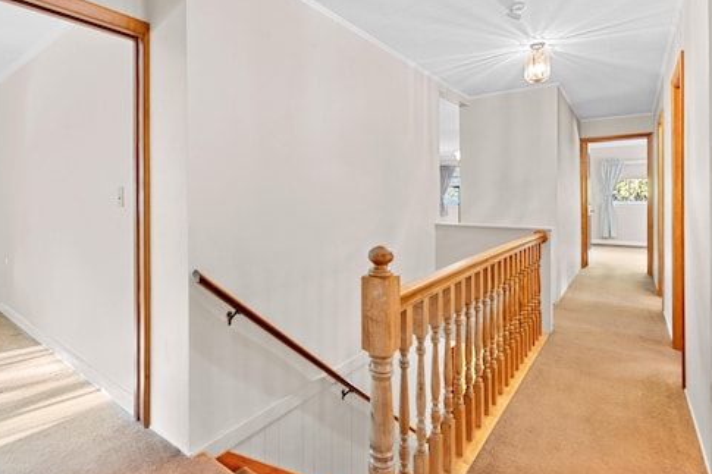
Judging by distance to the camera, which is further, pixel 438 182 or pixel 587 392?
pixel 438 182

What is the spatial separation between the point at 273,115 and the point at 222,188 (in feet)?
1.87

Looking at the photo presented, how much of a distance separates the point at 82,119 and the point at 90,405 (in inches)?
71.7

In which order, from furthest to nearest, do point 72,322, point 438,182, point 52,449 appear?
point 438,182, point 72,322, point 52,449

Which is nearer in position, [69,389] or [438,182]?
[69,389]

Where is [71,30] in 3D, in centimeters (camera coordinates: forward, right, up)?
(273, -204, 148)

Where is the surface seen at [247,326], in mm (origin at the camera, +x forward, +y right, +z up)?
(2193, -586, -473)

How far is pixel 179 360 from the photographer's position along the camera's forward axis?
194 cm

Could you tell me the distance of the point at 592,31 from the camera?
3050 mm

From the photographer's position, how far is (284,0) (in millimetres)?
2329

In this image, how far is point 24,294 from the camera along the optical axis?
3.59 metres

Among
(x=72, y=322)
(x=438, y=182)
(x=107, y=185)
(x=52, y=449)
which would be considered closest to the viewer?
(x=52, y=449)

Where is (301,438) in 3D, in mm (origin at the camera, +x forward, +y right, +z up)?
(2568, -340, -1219)

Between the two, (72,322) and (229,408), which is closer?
(229,408)

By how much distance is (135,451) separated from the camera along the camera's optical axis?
6.44 ft

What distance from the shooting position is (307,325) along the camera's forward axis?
265cm

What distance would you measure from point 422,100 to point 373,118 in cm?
98

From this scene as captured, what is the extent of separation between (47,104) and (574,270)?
647cm

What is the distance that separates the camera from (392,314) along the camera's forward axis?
1.24 meters

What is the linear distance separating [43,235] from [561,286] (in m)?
5.23

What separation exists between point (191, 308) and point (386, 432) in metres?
1.09

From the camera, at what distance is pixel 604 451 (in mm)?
1955

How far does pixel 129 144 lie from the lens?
223 cm
